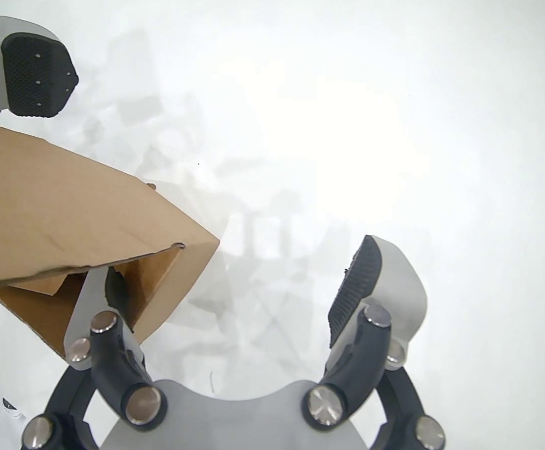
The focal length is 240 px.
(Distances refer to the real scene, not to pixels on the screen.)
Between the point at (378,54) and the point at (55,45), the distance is 0.210 meters.
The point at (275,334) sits 0.185 meters from the camera.
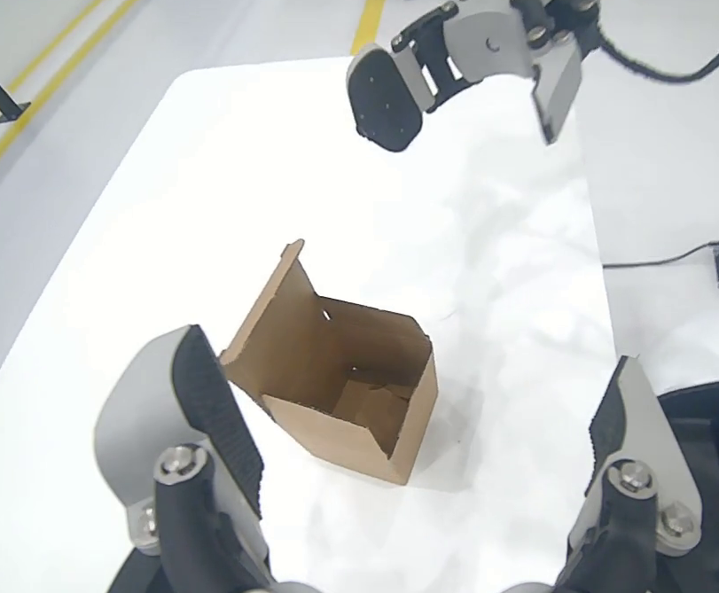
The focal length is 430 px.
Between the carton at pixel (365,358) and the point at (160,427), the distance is 0.254 meters.
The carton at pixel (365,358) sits 0.334 meters from the camera.
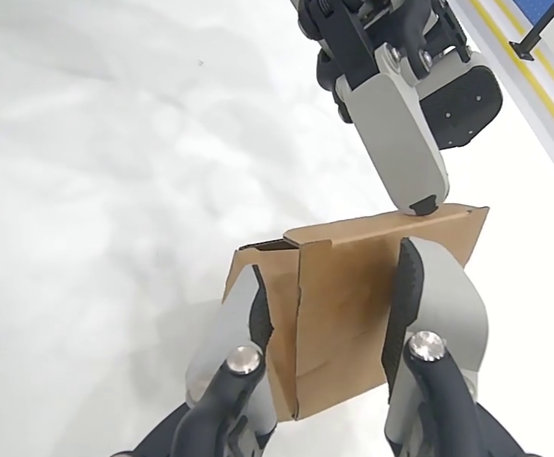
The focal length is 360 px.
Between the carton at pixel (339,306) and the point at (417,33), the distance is 0.100 meters.
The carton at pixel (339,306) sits 0.124 meters from the camera.
